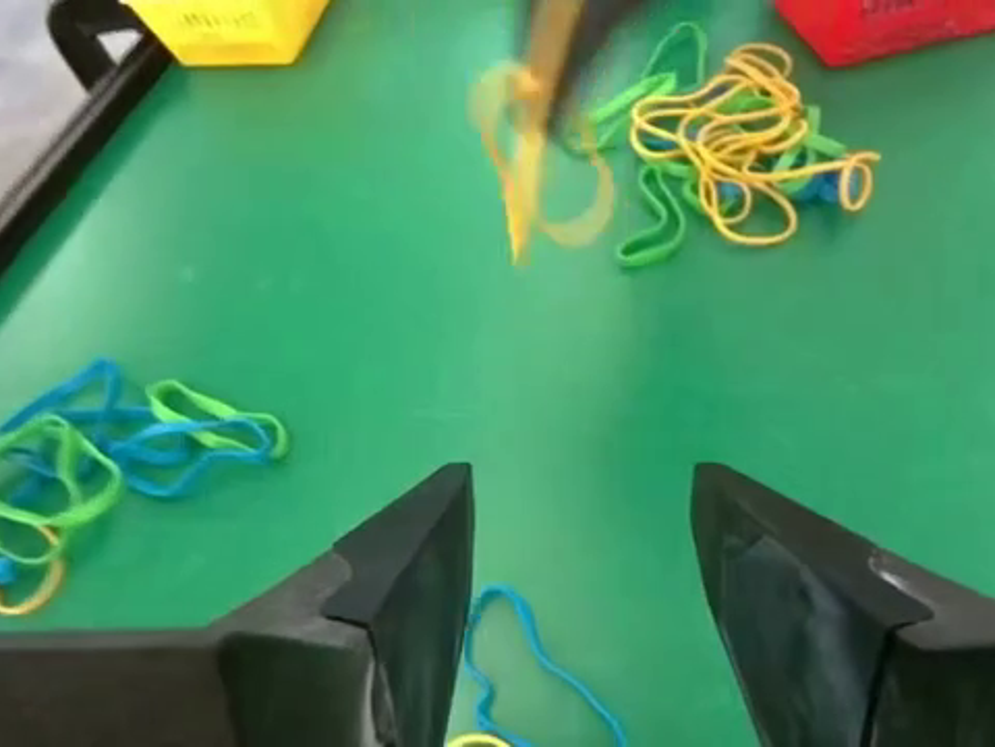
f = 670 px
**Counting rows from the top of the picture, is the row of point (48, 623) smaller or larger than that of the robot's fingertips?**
larger

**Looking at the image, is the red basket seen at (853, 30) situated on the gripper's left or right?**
right

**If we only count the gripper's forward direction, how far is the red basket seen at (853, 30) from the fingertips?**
31.9 cm

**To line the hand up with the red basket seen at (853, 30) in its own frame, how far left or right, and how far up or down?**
right: 17.4 cm / up: 11.2 cm

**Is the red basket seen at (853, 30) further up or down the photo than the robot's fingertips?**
up

